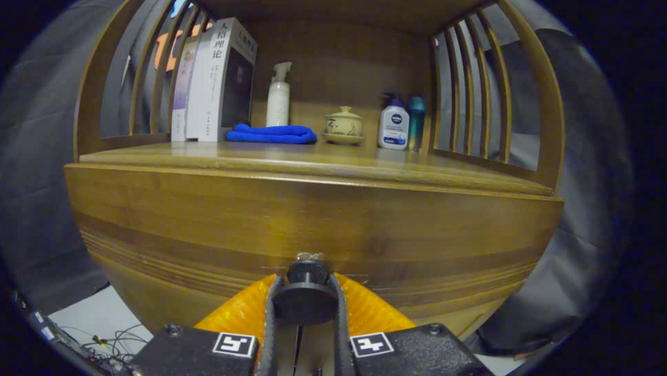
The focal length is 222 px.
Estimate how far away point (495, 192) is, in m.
0.130
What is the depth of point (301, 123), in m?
0.460
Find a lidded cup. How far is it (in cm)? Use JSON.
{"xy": [345, 125], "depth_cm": 38.2}
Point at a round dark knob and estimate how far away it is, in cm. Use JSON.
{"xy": [306, 293], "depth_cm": 10.4}
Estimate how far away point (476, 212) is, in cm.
13.1
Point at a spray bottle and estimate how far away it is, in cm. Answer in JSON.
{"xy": [278, 96], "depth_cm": 39.9}
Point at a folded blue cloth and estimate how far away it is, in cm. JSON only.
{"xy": [272, 134], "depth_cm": 32.5}
